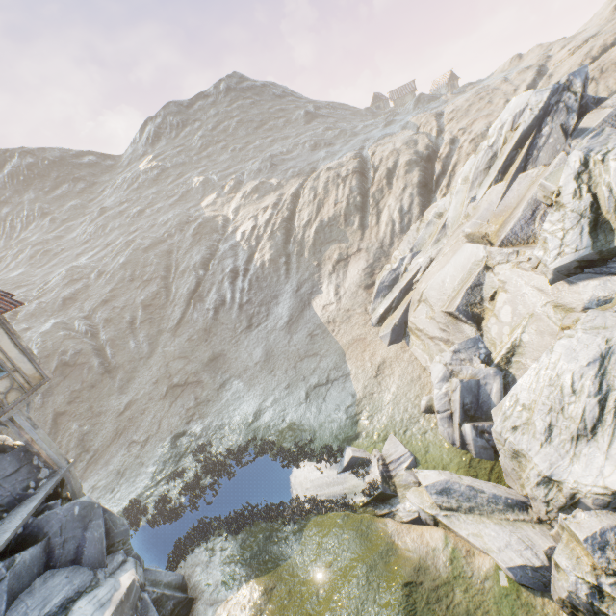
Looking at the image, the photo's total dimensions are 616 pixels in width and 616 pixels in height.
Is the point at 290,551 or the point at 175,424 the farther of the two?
the point at 175,424

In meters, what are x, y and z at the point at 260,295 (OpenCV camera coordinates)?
(-4.81, -1.22, 31.11)

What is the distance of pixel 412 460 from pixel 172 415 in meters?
18.0

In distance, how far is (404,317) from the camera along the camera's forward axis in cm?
2084

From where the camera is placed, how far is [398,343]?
2014 centimetres

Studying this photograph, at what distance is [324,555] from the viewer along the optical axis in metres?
11.1

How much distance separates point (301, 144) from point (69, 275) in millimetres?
46735

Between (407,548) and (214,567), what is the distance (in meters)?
7.92

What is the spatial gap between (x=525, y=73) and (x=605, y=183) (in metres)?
35.8

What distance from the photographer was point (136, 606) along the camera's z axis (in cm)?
973

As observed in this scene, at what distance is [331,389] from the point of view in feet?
65.3

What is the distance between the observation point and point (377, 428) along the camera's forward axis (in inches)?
631

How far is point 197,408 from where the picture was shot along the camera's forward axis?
23219 mm

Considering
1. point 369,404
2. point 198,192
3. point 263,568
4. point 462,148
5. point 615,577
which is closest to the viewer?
point 615,577

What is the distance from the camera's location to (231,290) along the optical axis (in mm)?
32750

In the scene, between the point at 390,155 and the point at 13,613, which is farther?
the point at 390,155

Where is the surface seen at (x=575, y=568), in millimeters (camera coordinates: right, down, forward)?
(6216, 6059, 7168)

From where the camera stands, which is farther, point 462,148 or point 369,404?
point 462,148

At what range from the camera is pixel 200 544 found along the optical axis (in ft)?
45.9

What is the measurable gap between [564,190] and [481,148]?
10.4 meters

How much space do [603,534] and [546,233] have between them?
10493 mm

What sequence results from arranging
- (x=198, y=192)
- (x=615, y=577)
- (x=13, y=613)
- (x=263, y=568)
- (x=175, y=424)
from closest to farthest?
(x=615, y=577) < (x=13, y=613) < (x=263, y=568) < (x=175, y=424) < (x=198, y=192)

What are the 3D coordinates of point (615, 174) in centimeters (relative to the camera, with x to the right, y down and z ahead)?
(1090, -472, 1091)
